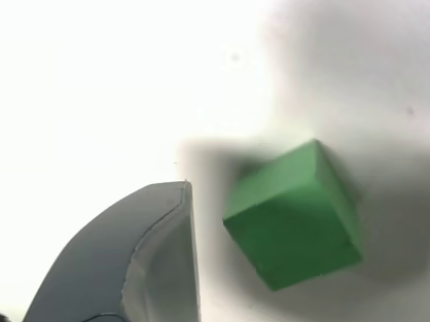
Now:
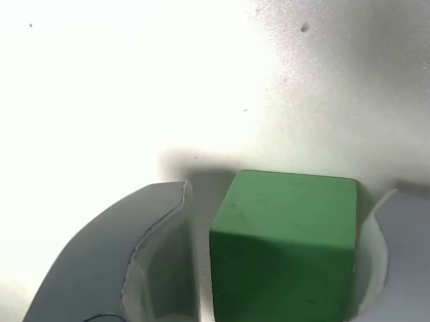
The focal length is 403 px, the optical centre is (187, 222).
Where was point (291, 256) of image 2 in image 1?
[248, 216]
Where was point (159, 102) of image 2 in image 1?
[142, 125]
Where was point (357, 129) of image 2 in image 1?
[287, 122]
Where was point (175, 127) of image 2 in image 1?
[156, 142]
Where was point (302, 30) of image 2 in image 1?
[234, 59]
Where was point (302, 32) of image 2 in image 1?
[234, 60]
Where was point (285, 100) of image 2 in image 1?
[232, 109]
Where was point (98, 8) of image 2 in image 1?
[89, 64]
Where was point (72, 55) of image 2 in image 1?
[73, 99]
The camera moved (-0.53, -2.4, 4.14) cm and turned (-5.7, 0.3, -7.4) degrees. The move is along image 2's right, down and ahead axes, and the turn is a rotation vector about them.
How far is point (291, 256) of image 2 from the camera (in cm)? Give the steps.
In image 1: (248, 216)
Lens distortion: small
Without the rotation = (248, 216) rotated by (5.7, -0.3, 7.4) degrees = (249, 184)
Disparity in y = 184 - 256 = -72 px
Pixels from centre = 184 - 222 = -38 px
Depth = (focal length * move down - pixels from centre * move ahead) / disparity = (403 * (-2.4) - (-38) * 4.14) / (-72) = (-967.2 - (-157.32)) / (-72) = -809.88 / (-72) = 11.2 cm
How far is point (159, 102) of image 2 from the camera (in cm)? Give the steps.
In image 1: (142, 125)
Lens distortion: small
Without the rotation = (142, 125) rotated by (5.7, -0.3, 7.4) degrees = (154, 76)
Disparity in y = 76 - 102 = -26 px
Pixels from centre = 76 - 222 = -146 px
Depth = (focal length * move down - pixels from centre * move ahead) / disparity = (403 * (-2.4) - (-146) * 4.14) / (-26) = (-967.2 - (-604.44)) / (-26) = -362.76 / (-26) = 14.0 cm
